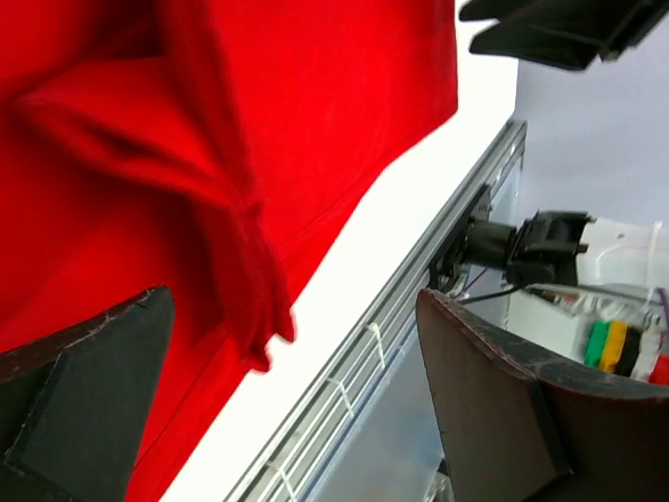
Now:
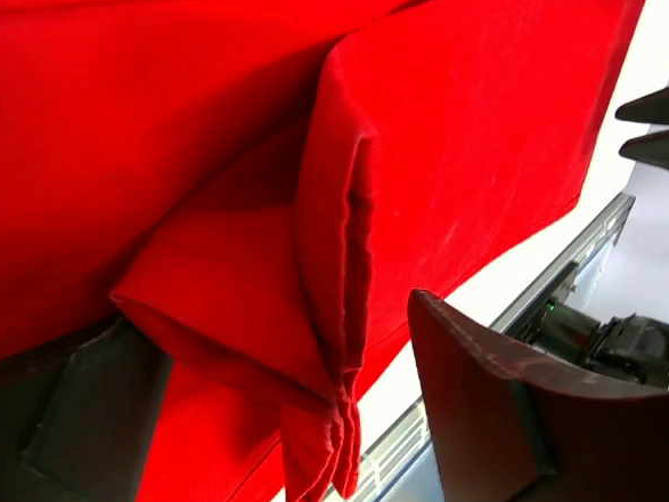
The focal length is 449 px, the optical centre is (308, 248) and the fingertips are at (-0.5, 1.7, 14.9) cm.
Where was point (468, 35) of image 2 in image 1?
out of view
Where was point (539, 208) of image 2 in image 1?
[420, 109]
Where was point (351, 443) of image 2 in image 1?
[276, 275]
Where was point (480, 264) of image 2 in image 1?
[381, 162]
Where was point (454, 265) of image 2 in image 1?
[349, 154]
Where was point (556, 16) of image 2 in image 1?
out of view
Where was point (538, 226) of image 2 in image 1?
[427, 129]
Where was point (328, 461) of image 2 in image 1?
[258, 291]
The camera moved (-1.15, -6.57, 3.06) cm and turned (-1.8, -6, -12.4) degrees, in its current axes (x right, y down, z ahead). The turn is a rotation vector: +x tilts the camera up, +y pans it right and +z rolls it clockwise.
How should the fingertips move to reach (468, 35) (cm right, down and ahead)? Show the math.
In image 1: out of view, so can't triangulate
Estimated depth ~ 16.7 cm
Right of the camera = (x - centre x) * depth / focal length = (468 - 308) * 16.7 / 449 = 6.0 cm
Down from the camera = (y - centre y) * depth / focal length = (35 - 248) * 16.7 / 449 = -7.9 cm
Offset = (right, down, depth) - fingertips = (6.0, -7.9, 16.7) - (-0.5, 1.7, 14.9) = (6.5, -9.6, 1.8) cm
Would the fingertips close on that exact spot? no
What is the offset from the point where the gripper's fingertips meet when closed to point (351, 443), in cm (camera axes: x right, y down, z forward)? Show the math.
In image 1: (276, 275)
Lens distortion: small
Without the rotation = (276, 275) rotated by (1.8, 6, 12.4) degrees = (319, 259)
Shift in y = 259 - 443 = -184 px
Pixels from centre = 259 - 248 = 11 px
Depth = (focal length * move down - pixels from centre * move ahead) / shift = (449 * (-6.57) - 11 * 3.06) / (-184) = (-2949.93 - 33.66) / (-184) = -2983.59 / (-184) = 16.2 cm
Right of the camera = (x - centre x) * depth / focal length = (351 - 308) * 16.2 / 449 = 1.6 cm
Down from the camera = (y - centre y) * depth / focal length = (443 - 248) * 16.2 / 449 = 7.0 cm
Offset = (right, down, depth) - fingertips = (1.6, 7.0, 16.2) - (-0.5, 1.7, 14.9) = (2.1, 5.3, 1.3) cm
Would the fingertips close on that exact spot? no
